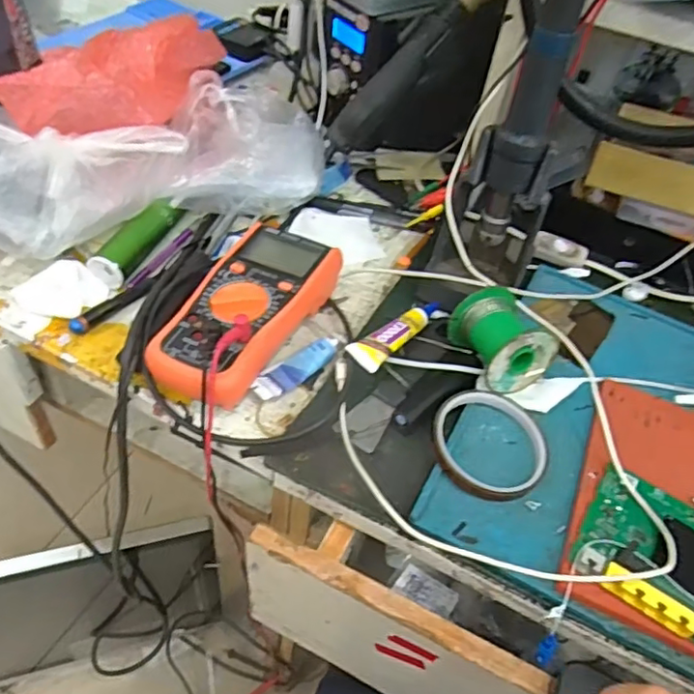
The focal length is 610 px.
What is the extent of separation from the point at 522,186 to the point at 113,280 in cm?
36.1

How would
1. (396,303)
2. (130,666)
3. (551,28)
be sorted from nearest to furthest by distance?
(551,28) < (396,303) < (130,666)

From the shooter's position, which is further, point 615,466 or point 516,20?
point 516,20

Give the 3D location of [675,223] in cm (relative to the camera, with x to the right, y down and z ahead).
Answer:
(31.7, -11.9, 59.0)

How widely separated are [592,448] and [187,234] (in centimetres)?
41.5

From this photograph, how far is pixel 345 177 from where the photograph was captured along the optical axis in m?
0.692

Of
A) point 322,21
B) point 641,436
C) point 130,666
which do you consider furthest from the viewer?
point 130,666

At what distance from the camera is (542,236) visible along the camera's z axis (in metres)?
0.630

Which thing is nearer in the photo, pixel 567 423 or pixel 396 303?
pixel 567 423

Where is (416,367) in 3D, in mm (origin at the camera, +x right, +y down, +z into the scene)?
(57, 17, 504)

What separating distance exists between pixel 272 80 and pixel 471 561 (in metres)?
0.683

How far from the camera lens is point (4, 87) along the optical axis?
528 millimetres

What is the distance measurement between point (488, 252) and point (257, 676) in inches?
32.25

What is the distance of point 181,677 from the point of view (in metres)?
1.032

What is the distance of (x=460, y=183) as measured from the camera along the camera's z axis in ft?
1.705

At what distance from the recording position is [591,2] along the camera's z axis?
1.563ft

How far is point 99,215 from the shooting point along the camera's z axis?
20.54 inches

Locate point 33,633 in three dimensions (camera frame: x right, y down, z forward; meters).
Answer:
(-0.529, 0.484, 1.030)

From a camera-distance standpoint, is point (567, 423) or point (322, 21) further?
point (322, 21)

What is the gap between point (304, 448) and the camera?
0.450 meters

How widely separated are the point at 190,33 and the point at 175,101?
0.063 metres

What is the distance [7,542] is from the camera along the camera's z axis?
123.2cm

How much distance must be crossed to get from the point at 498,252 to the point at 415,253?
0.260ft
